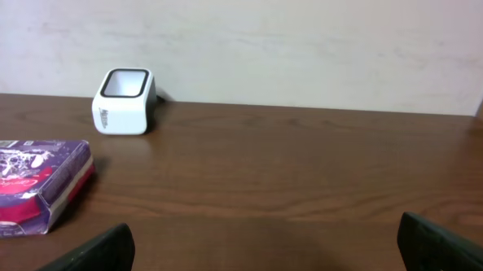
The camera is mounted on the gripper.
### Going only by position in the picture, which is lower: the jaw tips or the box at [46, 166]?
the jaw tips

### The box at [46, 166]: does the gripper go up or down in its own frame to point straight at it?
down

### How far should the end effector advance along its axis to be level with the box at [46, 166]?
around 0.180 metres

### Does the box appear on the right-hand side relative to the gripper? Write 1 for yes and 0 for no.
0

